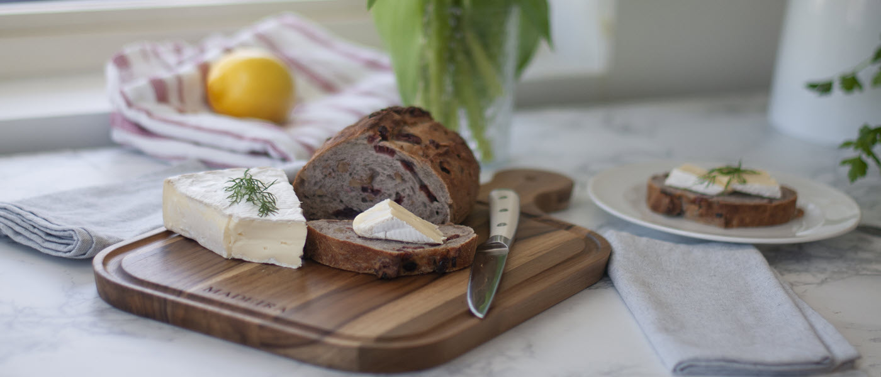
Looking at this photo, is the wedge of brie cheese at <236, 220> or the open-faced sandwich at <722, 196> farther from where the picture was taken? open-faced sandwich
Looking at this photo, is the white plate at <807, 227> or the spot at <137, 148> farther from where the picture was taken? spot at <137, 148>
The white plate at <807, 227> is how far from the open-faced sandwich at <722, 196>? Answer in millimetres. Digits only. 70
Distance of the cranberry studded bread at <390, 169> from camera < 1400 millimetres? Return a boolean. True
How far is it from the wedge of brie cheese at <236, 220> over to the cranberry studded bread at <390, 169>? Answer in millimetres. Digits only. 126
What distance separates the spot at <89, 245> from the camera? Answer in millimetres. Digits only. 723
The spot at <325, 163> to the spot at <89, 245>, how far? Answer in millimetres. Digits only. 181
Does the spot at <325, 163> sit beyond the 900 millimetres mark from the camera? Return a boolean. False
